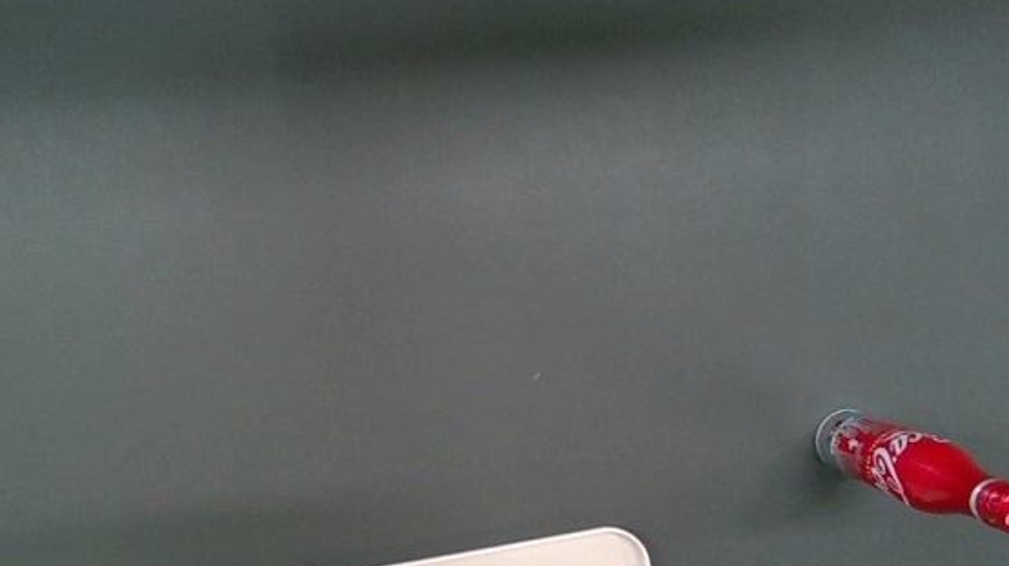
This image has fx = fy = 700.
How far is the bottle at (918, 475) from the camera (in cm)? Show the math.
True size ≈ 4.9 cm
Opposite edges: (909, 504), (932, 435)
Apparent size = √((932 − 909)² + (504 − 435)²) = 73 px
Distance from the camera = focal length × true size ÷ apparent size = 700 × 4.9 ÷ 73 = 47.0 cm
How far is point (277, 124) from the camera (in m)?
0.55
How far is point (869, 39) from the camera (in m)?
0.55
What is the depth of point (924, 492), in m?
0.45
